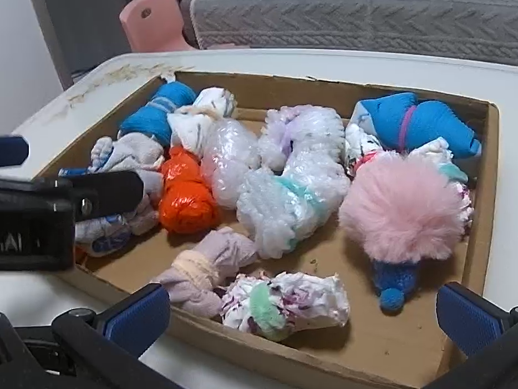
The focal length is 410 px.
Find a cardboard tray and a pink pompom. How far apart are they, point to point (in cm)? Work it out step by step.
Cardboard tray: at (384, 357), depth: about 19.5 cm
Pink pompom: at (403, 210), depth: about 20.3 cm
Offset in the image plane: about 7.5 cm
Depth offset = 20.3 - 19.5 = 0.8 cm
Total distance = sqrt(offset in the image plane^2 + depth offset^2) = sqrt(7.5^2 + 0.8^2) = 7.5 cm
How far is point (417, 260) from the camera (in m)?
0.201
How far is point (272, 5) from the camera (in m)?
1.141
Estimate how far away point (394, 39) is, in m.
1.095
